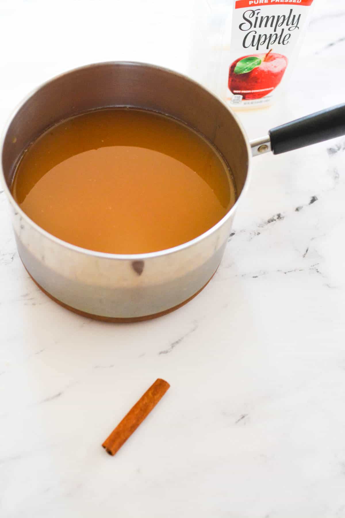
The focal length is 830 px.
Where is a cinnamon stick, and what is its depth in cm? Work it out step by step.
Location: (135, 416)
Opposite edges: (106, 451), (165, 381)
Apparent size = sqrt((165 - 106)**2 + (451 - 381)**2) = 92 px
Actual size ~ 7.0 cm
Depth = focal length * actual size / apparent size = 830 * 7.0 / 92 = 63.2 cm
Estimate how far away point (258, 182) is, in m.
0.769
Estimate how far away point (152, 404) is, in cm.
64.0
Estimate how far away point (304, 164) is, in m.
0.787
